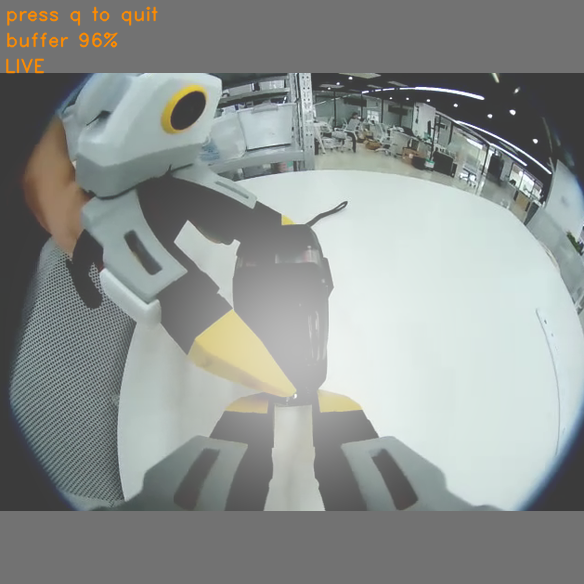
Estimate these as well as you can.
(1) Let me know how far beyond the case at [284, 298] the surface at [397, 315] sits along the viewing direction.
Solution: 2.7 in.
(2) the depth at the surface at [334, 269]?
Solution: 7.5 in.
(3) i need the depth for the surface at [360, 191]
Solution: 12.2 in.
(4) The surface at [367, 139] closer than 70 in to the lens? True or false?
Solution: False.
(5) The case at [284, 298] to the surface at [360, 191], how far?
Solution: 12.7 in.
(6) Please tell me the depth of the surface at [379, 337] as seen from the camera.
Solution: 5.6 in.
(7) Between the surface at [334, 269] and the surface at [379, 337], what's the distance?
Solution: 3.2 in.
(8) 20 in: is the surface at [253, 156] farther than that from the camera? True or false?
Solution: True.
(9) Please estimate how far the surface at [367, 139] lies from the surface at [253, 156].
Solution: 179.5 in.
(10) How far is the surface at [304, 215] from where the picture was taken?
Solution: 10.2 in.
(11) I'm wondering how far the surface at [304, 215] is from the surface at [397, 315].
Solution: 7.2 in.
